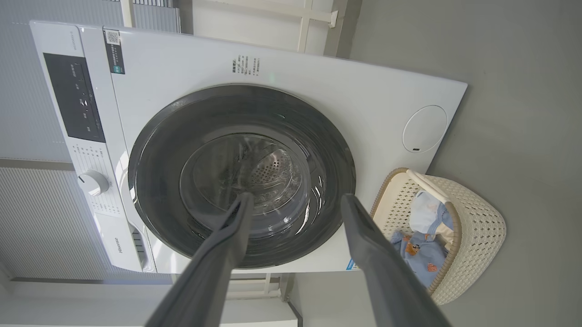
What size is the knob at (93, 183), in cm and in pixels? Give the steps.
True size ≈ 5.5 cm
Opposite edges: (86, 171), (100, 194)
Size in the image = √((100 - 86)² + (194 - 171)²) = 27 px
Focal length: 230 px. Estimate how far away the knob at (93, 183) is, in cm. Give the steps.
Distance from the camera = focal length × true size / size in the image = 230 × 5.5 / 27 = 46.9 cm
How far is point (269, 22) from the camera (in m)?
1.08
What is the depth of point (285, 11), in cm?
104.0
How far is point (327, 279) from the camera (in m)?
1.15
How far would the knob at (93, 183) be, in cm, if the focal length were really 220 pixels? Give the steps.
Distance from the camera = focal length × true size / size in the image = 220 × 5.5 / 27 = 44.8 cm
